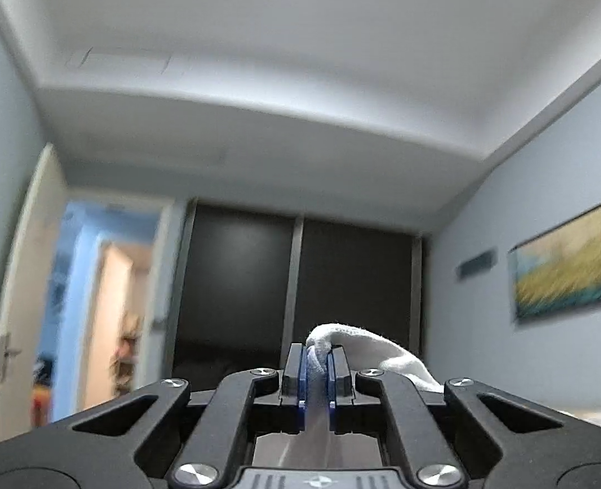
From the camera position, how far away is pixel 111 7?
1.641 metres

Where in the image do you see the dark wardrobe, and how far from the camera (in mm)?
(294, 289), 2621 mm

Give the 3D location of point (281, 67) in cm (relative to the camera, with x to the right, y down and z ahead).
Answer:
(-10.2, -91.4, 200.8)

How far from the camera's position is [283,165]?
7.918 ft

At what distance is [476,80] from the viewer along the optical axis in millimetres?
1921

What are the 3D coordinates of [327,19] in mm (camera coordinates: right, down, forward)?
(117, -1036, 1706)

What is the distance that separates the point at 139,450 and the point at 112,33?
89.46 inches

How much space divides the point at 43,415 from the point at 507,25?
4.467 m

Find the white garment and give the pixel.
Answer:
(375, 356)

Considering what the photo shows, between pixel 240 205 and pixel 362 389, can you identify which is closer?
pixel 362 389

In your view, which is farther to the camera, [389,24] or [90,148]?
[90,148]

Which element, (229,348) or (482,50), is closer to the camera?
(482,50)

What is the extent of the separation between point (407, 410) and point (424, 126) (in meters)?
2.218

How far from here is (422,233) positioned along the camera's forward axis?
9.396 ft

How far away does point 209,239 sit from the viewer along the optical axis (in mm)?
2623

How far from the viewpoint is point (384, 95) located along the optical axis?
2106 mm

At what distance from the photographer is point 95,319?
338.0 centimetres

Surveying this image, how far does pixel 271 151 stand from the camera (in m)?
2.301
